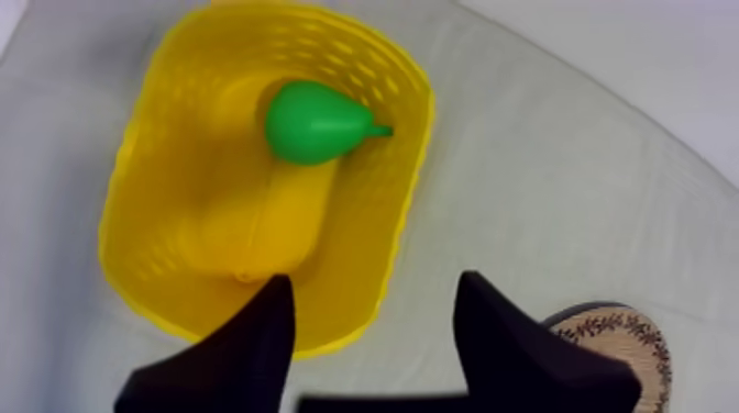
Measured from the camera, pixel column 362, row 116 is 302 mm away.
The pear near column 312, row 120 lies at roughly 295 mm from the camera.
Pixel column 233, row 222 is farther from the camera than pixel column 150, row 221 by 70 mm.
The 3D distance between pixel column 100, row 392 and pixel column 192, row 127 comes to 273 mm.
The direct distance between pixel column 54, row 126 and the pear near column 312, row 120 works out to 268 mm.
